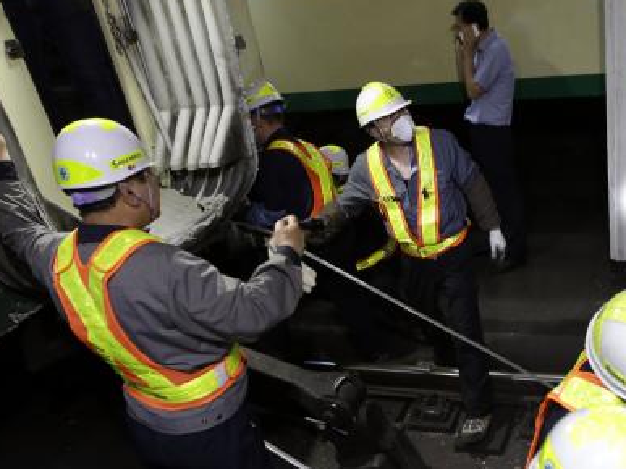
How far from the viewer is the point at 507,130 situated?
529 cm

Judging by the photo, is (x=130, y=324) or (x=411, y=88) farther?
(x=411, y=88)

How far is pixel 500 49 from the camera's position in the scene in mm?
5107

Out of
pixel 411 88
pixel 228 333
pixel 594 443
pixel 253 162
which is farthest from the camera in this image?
pixel 411 88

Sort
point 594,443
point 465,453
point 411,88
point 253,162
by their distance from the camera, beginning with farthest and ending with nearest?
point 411,88 → point 253,162 → point 465,453 → point 594,443

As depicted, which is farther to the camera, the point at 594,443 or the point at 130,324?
the point at 130,324

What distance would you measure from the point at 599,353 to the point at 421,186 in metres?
1.73

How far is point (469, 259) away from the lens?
386 cm

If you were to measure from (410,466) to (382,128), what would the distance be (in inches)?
69.4

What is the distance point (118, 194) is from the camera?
8.67 ft

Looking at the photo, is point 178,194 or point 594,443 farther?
point 178,194

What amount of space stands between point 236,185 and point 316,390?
1.56m

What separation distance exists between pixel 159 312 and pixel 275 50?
4.94 metres

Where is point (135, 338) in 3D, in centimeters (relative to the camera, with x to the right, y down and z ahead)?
(-57, 37, 254)

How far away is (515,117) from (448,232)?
3088mm

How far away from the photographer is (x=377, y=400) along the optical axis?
436 cm

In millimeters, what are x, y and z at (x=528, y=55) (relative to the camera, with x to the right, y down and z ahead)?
(1815, -1492, 5700)

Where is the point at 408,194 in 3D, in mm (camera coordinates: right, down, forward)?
(538, -209, 3787)

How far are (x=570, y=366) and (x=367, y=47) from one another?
3549mm

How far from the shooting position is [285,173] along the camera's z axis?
4.48m

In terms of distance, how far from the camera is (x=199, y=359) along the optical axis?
8.53ft

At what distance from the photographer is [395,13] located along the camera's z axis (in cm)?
618

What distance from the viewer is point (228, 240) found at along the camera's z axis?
15.1 feet
